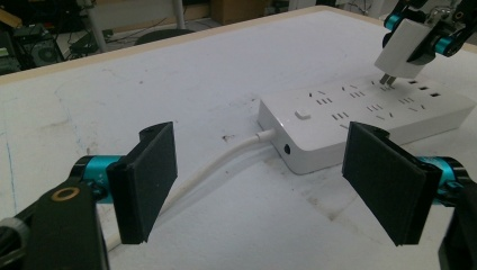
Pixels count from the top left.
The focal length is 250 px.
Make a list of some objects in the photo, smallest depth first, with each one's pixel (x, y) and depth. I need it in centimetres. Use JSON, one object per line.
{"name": "white power strip", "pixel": [311, 124], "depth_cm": 21.6}
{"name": "black stool", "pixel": [158, 35], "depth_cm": 103.6}
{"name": "black computer tower", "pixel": [38, 46], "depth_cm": 123.4}

